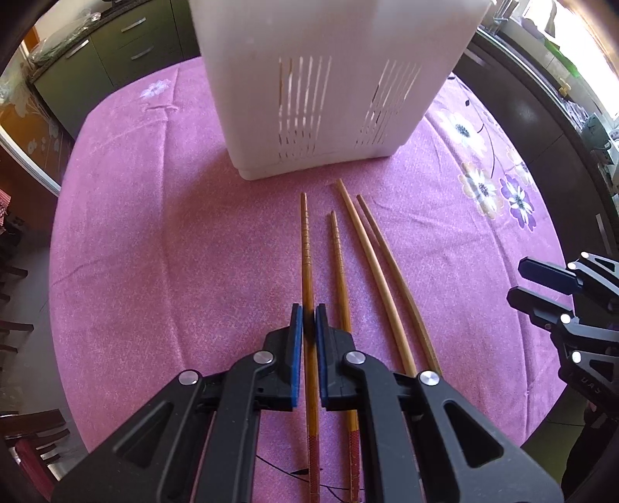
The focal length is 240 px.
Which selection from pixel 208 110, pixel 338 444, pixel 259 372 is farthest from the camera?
pixel 208 110

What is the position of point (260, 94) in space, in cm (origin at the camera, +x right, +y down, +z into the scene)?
(-2.1, -7.3, 9.0)

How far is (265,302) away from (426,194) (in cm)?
14.8

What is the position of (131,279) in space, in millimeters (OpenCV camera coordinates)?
(-124, 19, 134)

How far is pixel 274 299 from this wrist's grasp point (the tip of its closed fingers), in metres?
0.023

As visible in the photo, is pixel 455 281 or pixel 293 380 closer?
pixel 293 380

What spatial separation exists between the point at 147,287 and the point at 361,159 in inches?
7.29

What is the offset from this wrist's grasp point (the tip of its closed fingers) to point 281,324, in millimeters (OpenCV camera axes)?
(-15, 8, 7)

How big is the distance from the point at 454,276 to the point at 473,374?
82 millimetres

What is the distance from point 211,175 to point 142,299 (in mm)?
103

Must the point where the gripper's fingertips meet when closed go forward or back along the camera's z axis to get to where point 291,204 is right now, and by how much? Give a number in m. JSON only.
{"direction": "forward", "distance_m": 0.029}

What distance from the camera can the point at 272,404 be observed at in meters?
0.067

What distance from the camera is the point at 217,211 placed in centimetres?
15.4

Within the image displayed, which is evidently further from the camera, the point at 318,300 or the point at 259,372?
the point at 318,300

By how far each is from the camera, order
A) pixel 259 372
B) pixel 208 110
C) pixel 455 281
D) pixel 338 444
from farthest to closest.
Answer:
pixel 208 110
pixel 455 281
pixel 338 444
pixel 259 372

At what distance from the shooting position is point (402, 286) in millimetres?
148

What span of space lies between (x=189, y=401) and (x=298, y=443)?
99 mm

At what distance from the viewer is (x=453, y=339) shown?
141 mm

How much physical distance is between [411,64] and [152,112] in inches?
9.71

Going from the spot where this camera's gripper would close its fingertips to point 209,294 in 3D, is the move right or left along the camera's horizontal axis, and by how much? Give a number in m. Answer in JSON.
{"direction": "left", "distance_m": 0.060}

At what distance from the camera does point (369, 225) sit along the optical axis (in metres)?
0.160

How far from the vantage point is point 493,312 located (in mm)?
149

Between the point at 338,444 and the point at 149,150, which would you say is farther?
the point at 149,150

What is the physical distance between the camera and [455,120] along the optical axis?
21.3 cm

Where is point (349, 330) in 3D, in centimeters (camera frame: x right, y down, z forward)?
(2.5, 4.6, 13.6)

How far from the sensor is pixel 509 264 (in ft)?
0.537

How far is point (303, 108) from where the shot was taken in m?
0.106
